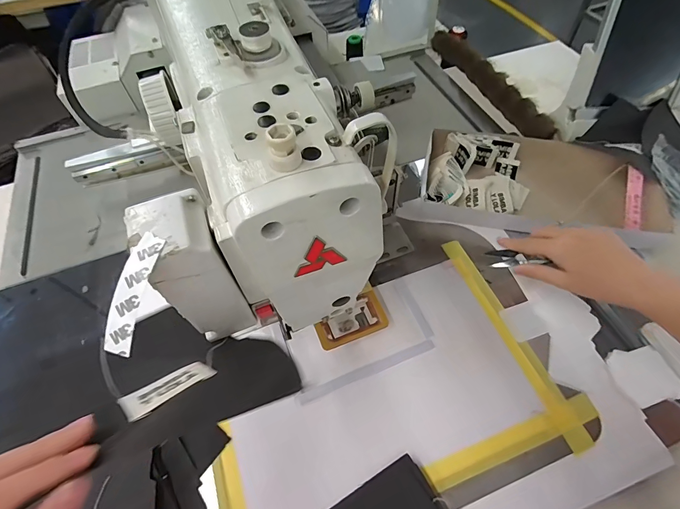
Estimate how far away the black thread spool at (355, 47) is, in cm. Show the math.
Edges: (354, 34), (354, 58)
Real size ≈ 5.5 cm
Size in pixels = 58 - 34 = 24 px
Focal length ≈ 370 px
Distance from the camera = focal length * real size / size in pixels = 370 * 5.5 / 24 = 84.8 cm
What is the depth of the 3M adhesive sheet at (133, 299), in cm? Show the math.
Edges: (162, 239), (123, 357)
Real size ≈ 6.9 cm
Size in pixels = sqrt((162 - 123)^2 + (357 - 239)^2) = 124 px
Distance from the camera = focal length * real size / size in pixels = 370 * 6.9 / 124 = 20.6 cm
